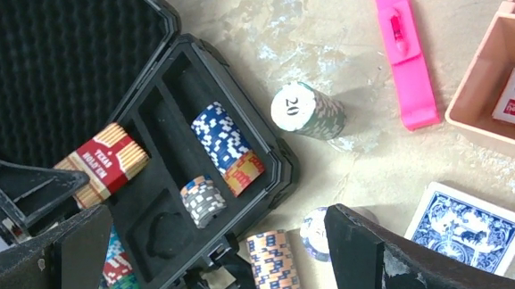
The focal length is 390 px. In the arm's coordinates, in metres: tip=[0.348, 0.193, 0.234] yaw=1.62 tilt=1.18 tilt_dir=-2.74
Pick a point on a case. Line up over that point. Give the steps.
Case: pixel (78, 59)
Spot straight below the gripper: (394, 222)
Error right in the image ≈ -0.332 m
Error up in the image ≈ 0.208 m
Image right, in the arm's axes = (cos(yaw), sin(yaw)) = (cos(1.62), sin(1.62)) = (-0.049, 0.999)
Image up, in the arm's axes = (-sin(yaw), cos(yaw)) = (-0.999, -0.049)
Move = error right × image right + error up × image up = -0.332 × (-0.049, 0.999) + 0.208 × (-0.999, -0.049) = (-0.192, -0.342) m
New position = tip + move = (0.348, 0.193) + (-0.192, -0.342) = (0.156, -0.149) m
Distance to move = √((-0.192)² + (-0.342)²) = 0.392 m
Lined up to begin with (within 0.02 m)? 0.392 ≥ 0.02, so no
